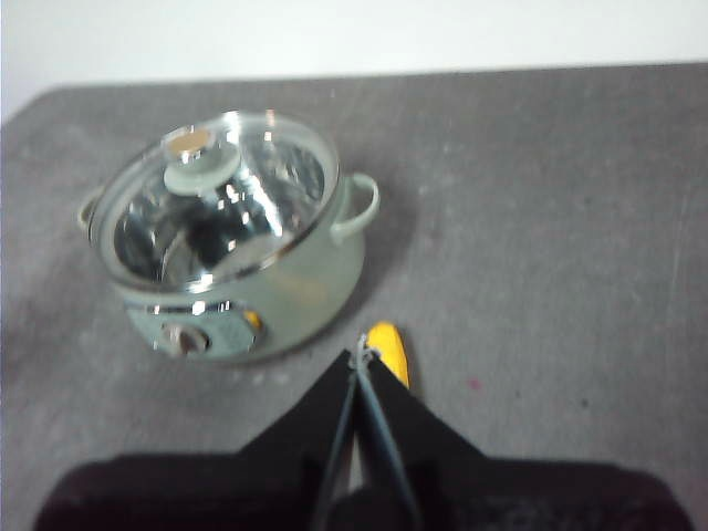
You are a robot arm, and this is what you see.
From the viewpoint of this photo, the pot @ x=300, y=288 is 42.4 cm away.
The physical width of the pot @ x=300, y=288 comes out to 22.7 cm.
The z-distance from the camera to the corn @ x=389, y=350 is 43.5 cm.
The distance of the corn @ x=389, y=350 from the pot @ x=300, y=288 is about 9.5 cm.
